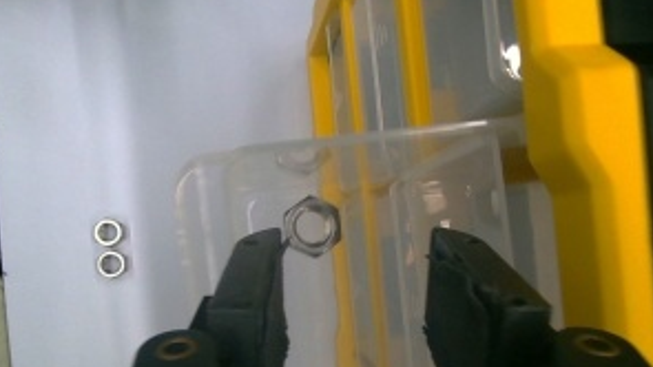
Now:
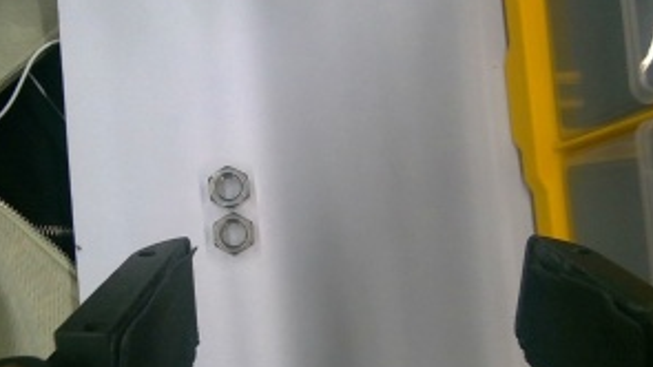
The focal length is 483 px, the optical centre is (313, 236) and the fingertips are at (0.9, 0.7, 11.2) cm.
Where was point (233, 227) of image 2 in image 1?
[112, 259]
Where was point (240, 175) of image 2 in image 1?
[116, 225]
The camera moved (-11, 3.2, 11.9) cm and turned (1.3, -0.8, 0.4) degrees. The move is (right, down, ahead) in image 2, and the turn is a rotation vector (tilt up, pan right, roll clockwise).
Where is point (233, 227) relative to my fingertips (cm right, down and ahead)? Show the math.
Same point in image 1: (112, 259)
Lens distortion: small
Corrected for the turn = (112, 259) rotated by (-1.3, 0.8, -0.4) degrees = (120, 271)
Parallax in x = 120 − 233 = -113 px
Pixels from centre = 120 − 313 = -193 px
Depth = (focal length × move right − pixels from centre × move ahead) / parallax = (483 × (-11) − (-193) × 11.9) / (-113) = (-5313 − (-2296.7)) / (-113) = -3016.3 / (-113) = 26.7 cm
Right of the camera = (x − centre x) × depth / focal length = (233 − 313) × 26.7 / 483 = -4.4 cm
Down from the camera = (y − centre y) × depth / focal length = (227 − 236) × 26.7 / 483 = -0.5 cm
Offset = (right, down, depth) − fingertips = (-4.4, -0.5, 26.7) − (0.9, 0.7, 11.2) = (-5.3, -1.2, 15.5) cm
Between the fingers? no
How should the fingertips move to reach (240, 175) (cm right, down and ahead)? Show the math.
Same point in image 1: (116, 225)
Lens distortion: small
Corrected for the turn = (116, 225) rotated by (-1.3, 0.8, -0.4) degrees = (124, 237)
Parallax in x = 124 − 240 = -116 px
Pixels from centre = 124 − 313 = -189 px
Depth = (focal length × move right − pixels from centre × move ahead) / parallax = (483 × (-11) − (-189) × 11.9) / (-116) = (-5313 − (-2249.1)) / (-116) = -3063.9 / (-116) = 26.4 cm
Right of the camera = (x − centre x) × depth / focal length = (240 − 313) × 26.4 / 483 = -4.0 cm
Down from the camera = (y − centre y) × depth / focal length = (175 − 236) × 26.4 / 483 = -3.3 cm
Offset = (right, down, depth) − fingertips = (-4.0, -3.3, 26.4) − (0.9, 0.7, 11.2) = (-4.9, -4.0, 15.2) cm
Between the fingers? no
